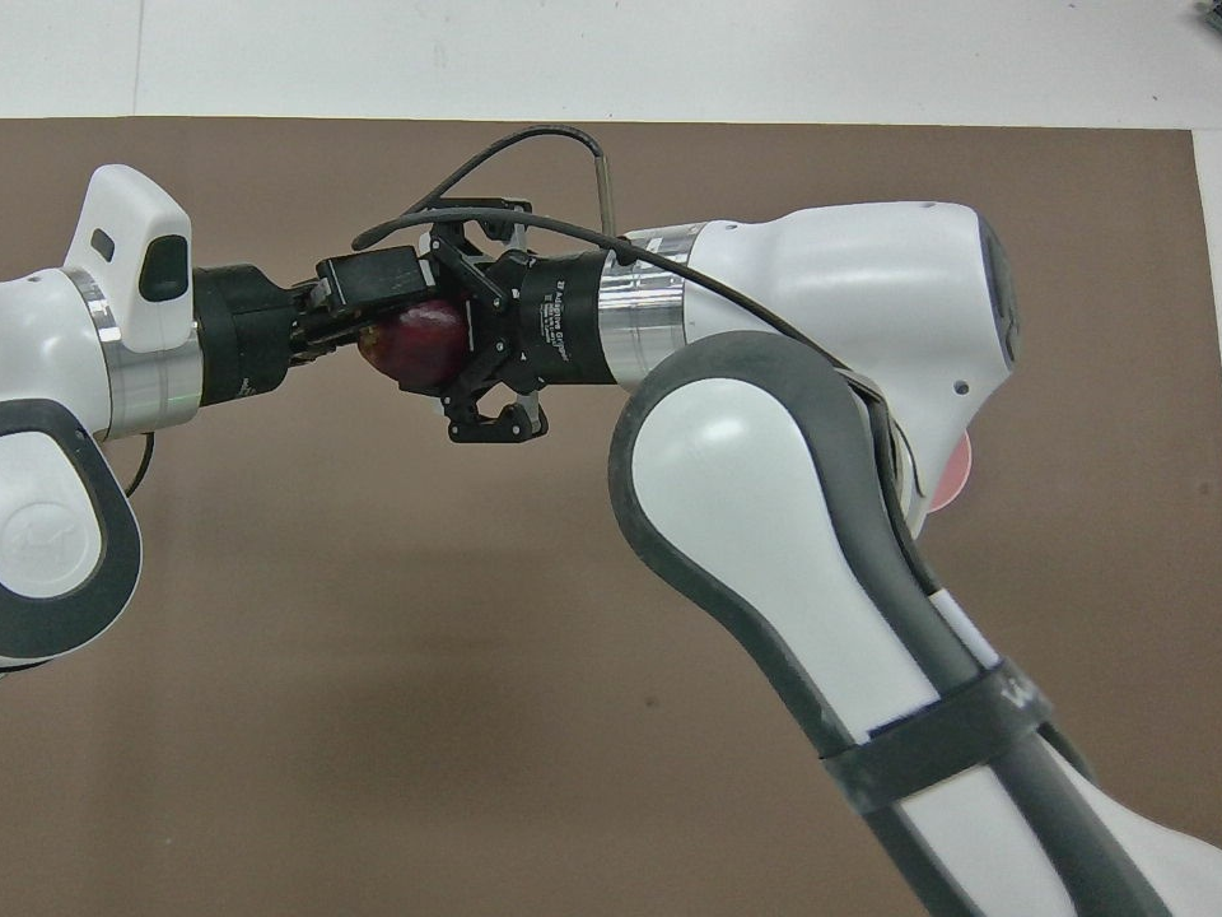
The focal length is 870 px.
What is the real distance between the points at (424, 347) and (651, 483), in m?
0.25
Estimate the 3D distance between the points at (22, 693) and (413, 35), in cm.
78.2
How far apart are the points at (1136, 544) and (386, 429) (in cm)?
76.8
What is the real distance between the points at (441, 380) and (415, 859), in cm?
51.0
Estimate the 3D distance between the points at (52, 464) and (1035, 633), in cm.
88.3
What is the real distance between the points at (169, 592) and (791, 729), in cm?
62.3
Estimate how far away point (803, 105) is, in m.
0.94
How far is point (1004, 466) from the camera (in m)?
0.89
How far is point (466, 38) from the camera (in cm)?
94.9
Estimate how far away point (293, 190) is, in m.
0.92
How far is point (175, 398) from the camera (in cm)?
44.1
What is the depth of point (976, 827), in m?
0.28
